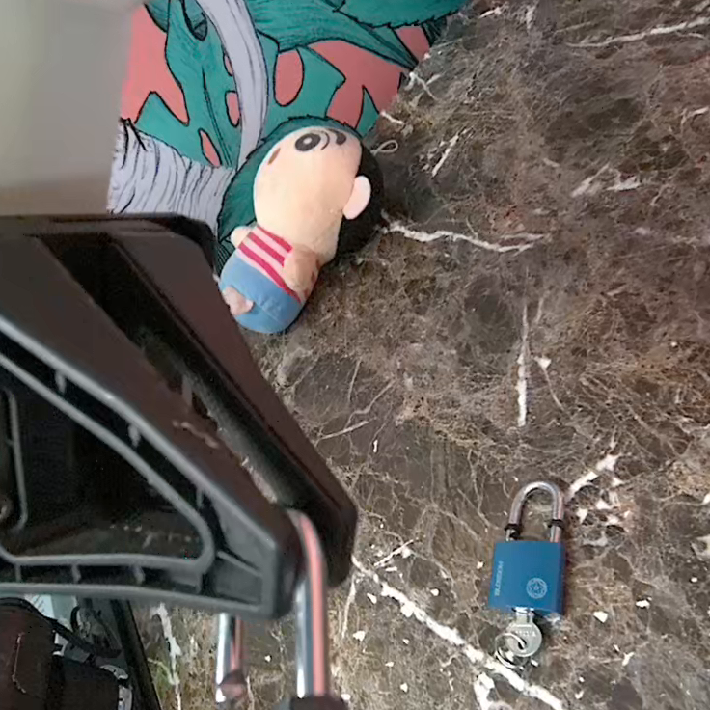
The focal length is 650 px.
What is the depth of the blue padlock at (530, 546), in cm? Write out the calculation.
True size ≈ 7.3 cm
Endpoints: (523, 611), (539, 481)
Apparent size = √((539 - 523)² + (611 - 481)²) = 131 px
Distance from the camera = focal length × true size / apparent size = 650 × 7.3 / 131 = 36.2 cm
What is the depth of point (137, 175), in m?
0.633
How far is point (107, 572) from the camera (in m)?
0.122
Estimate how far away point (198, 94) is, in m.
0.621
